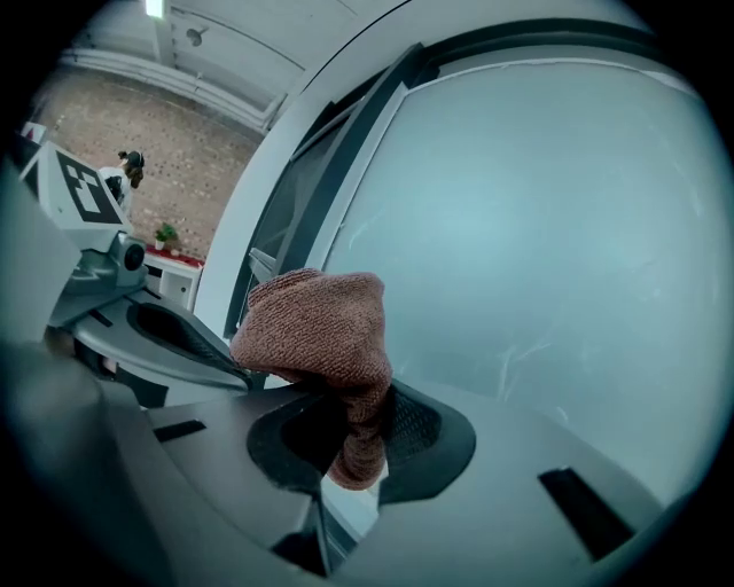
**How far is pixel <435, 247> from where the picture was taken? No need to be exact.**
28 centimetres

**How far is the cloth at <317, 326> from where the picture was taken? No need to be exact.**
7 centimetres

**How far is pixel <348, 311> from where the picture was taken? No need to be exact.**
8 centimetres

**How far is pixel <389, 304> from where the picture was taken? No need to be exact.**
31 centimetres

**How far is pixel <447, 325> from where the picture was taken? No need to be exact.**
23 centimetres

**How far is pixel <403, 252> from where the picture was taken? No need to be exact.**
32 centimetres

